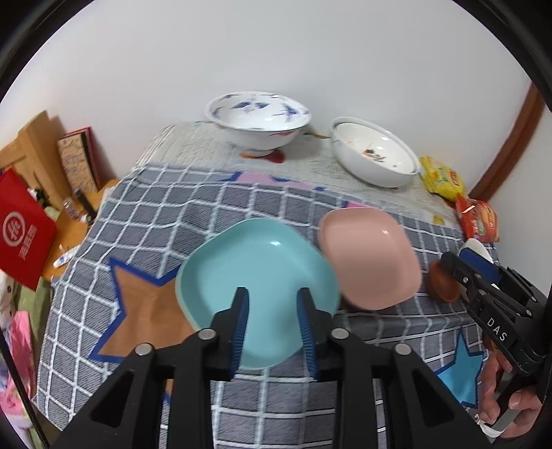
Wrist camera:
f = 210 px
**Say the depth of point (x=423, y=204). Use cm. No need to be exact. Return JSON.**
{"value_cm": 37}

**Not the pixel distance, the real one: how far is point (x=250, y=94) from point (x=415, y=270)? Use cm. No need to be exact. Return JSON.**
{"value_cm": 43}

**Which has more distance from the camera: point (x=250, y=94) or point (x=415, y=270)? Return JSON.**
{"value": "point (x=250, y=94)"}

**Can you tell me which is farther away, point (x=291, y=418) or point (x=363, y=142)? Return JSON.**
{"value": "point (x=363, y=142)"}

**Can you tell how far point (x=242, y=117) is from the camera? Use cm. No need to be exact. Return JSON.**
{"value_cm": 38}

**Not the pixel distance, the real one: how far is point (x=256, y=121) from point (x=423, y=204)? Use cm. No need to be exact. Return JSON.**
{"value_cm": 39}

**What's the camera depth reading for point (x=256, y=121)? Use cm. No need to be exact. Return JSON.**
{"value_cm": 39}

